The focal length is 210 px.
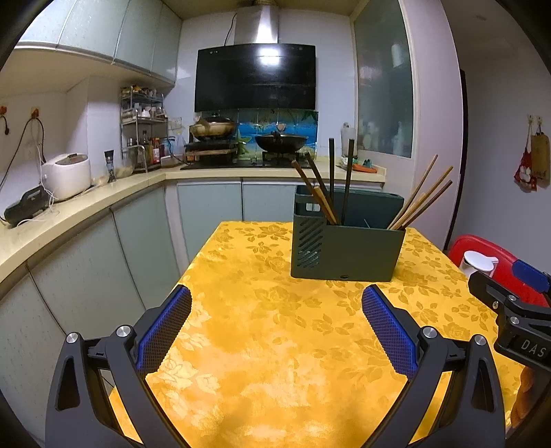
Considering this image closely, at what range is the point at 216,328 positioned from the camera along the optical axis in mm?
278

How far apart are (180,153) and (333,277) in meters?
1.422

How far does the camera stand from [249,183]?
104.4 cm

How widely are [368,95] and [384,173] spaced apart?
1.956 feet

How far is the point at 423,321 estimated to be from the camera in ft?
0.873

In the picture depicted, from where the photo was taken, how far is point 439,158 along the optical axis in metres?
0.697

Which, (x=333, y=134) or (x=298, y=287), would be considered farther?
(x=333, y=134)

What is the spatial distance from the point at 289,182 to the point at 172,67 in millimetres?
1337

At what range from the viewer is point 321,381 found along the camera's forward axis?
0.201 meters

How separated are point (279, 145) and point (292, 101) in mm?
417

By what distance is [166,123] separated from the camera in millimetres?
1365

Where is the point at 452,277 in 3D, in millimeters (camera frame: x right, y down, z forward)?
(423, 115, 363)

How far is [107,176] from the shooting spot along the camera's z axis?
863 millimetres

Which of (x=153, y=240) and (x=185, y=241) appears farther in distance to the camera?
(x=185, y=241)

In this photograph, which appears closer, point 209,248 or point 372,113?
point 209,248

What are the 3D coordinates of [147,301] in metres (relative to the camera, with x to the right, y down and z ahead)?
(-0.628, 0.355, 0.865)

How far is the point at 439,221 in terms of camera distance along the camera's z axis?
32.00 inches

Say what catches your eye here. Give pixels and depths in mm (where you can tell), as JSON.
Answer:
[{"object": "rice cooker", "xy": [65, 174]}, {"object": "kitchen counter", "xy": [69, 214]}, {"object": "yellow floral tablecloth", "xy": [282, 345], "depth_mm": 256}, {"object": "dark green utensil holder", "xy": [346, 252], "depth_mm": 363}]
